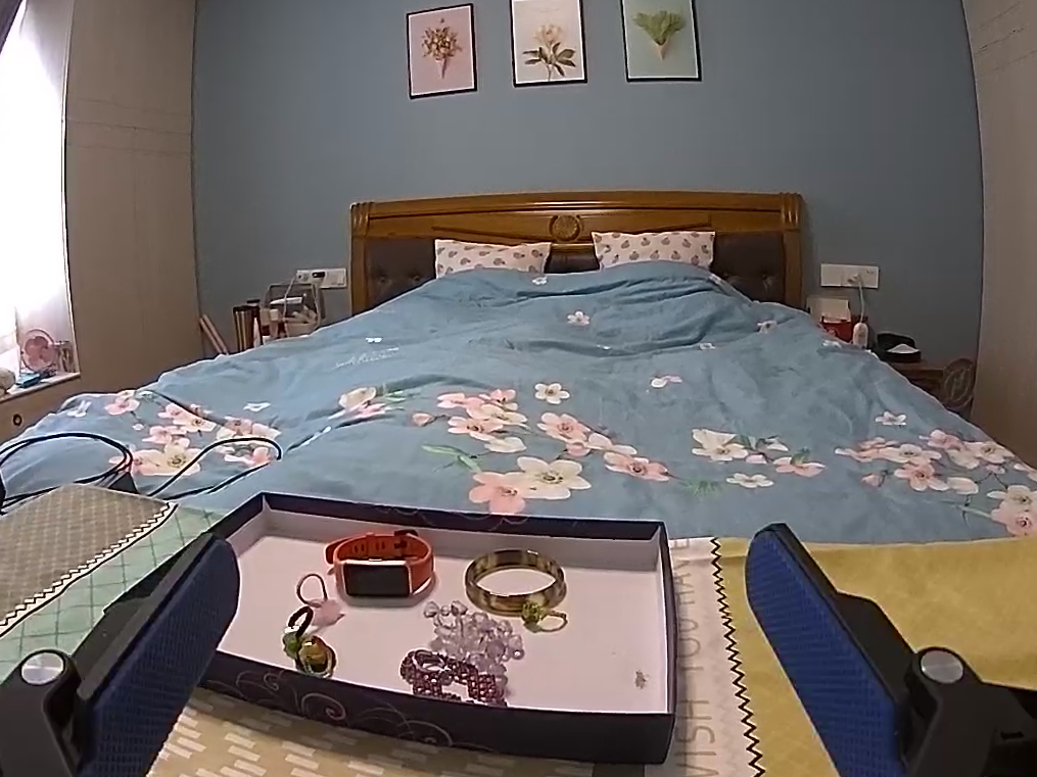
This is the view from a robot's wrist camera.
The distance between the camera and the orange smartwatch at <380, 567> comes out to 36.5cm.
The physical width of the orange smartwatch at <380, 567> comes out to 6.4cm.
